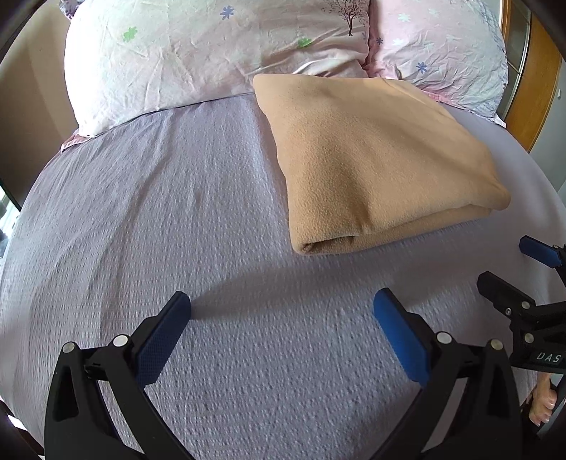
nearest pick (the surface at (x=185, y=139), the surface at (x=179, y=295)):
the surface at (x=179, y=295)
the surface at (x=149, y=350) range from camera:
0.06 meters
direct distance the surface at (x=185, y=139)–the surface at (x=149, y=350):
0.20 meters
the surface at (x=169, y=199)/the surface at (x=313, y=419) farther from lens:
the surface at (x=169, y=199)
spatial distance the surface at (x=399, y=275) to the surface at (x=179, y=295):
0.12 meters
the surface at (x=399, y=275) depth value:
0.11 meters
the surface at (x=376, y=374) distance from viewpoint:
0.08 meters
